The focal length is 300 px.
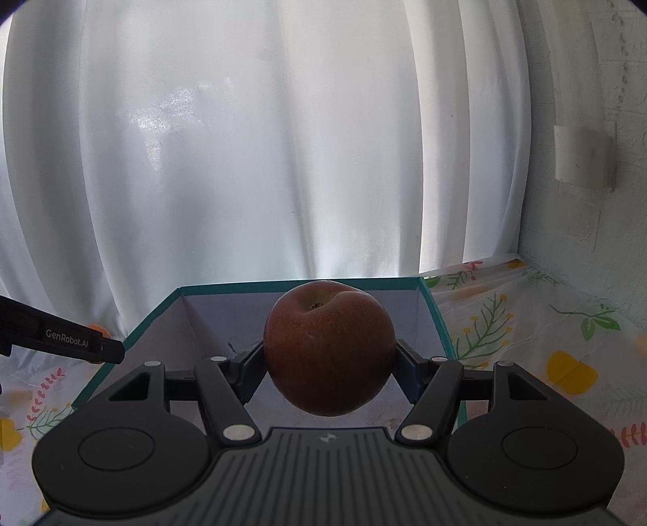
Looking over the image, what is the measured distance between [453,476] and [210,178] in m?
0.40

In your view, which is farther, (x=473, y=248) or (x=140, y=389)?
(x=473, y=248)

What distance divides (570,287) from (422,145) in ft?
1.15

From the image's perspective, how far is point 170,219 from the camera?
14.43 inches

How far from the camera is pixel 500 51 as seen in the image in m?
0.35

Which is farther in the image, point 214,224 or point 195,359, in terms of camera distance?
point 214,224

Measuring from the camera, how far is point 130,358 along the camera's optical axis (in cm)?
23.7

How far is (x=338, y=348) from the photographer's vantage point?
0.10m

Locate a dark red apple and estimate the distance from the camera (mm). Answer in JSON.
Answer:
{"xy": [328, 347], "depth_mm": 102}

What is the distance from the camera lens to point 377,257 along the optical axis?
18.34 inches

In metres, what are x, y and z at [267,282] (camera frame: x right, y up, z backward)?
(-0.065, -0.011, -0.321)

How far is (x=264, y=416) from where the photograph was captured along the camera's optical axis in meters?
0.28

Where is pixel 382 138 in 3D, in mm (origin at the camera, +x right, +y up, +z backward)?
(74, 179, -374)

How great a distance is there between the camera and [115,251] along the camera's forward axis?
0.35 metres

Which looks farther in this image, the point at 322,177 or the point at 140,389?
the point at 322,177

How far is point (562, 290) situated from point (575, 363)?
0.598 ft

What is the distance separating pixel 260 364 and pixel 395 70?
0.39m

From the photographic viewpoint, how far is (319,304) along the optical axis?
0.387 feet

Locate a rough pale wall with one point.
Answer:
(587, 202)
